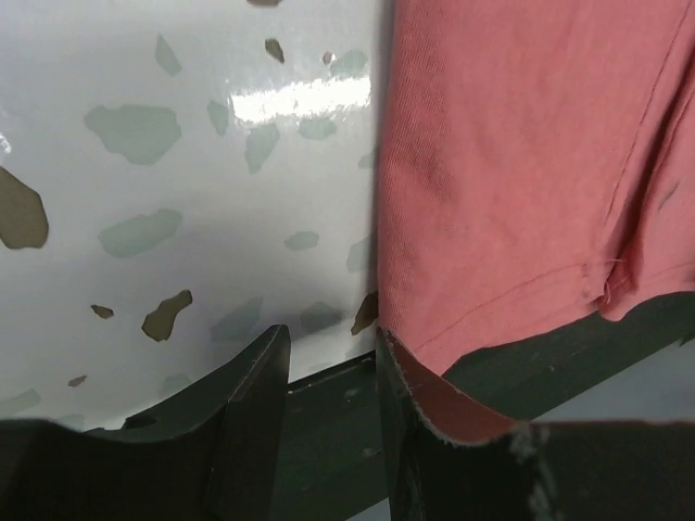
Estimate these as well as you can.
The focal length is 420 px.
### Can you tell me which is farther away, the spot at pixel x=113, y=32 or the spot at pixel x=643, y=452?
The spot at pixel x=113, y=32

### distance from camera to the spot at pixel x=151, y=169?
Roughly 10.5 centimeters

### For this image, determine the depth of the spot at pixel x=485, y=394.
Roughly 23.2 centimeters

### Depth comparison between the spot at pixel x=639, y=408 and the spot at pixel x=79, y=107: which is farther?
The spot at pixel x=639, y=408

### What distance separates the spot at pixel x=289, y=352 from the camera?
Roughly 14.4 centimeters

